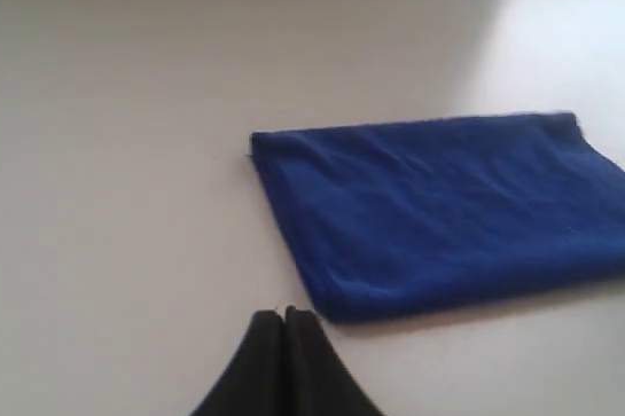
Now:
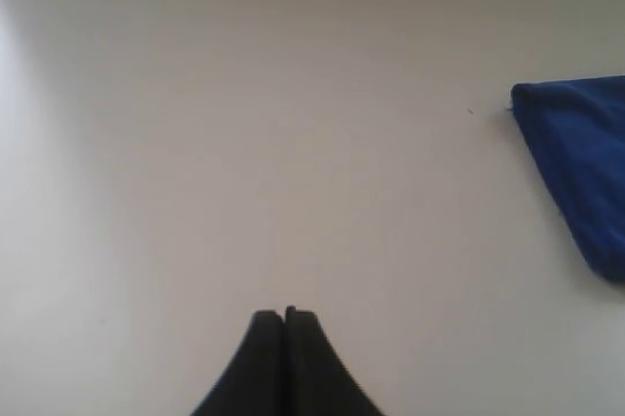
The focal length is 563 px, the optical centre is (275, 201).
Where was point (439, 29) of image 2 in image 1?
[188, 73]
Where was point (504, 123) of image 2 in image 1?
[244, 169]
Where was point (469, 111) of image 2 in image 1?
[213, 158]
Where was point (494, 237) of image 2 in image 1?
[232, 287]
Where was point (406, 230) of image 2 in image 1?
[145, 287]
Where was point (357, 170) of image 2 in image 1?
[96, 222]
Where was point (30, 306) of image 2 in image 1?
out of view
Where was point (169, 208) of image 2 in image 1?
out of view
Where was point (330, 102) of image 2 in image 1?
[70, 146]
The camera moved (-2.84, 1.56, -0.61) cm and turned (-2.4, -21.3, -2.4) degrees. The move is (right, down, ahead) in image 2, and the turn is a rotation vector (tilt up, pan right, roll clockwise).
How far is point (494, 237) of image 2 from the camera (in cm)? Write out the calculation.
Match in image 1: (232, 287)
Lens distortion: small
Without the rotation = (232, 287) rotated by (2.4, 21.3, 2.4) degrees = (443, 268)
Shift in x = 443 - 494 = -51 px
Pixels from centre = 443 - 275 = 168 px
Depth = (focal length * move right - pixels from centre * move ahead) / shift = (563 * (-2.84) - 168 * (-0.61)) / (-51) = (-1598.92 - (-102.48)) / (-51) = -1496.44 / (-51) = 29.3 cm
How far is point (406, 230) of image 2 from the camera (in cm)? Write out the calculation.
Match in image 1: (145, 287)
Lens distortion: small
Without the rotation = (145, 287) rotated by (2.4, 21.3, 2.4) degrees = (354, 261)
Shift in x = 354 - 406 = -52 px
Pixels from centre = 354 - 275 = 79 px
Depth = (focal length * move right - pixels from centre * move ahead) / shift = (563 * (-2.84) - 79 * (-0.61)) / (-52) = (-1598.92 - (-48.19)) / (-52) = -1550.73 / (-52) = 29.8 cm
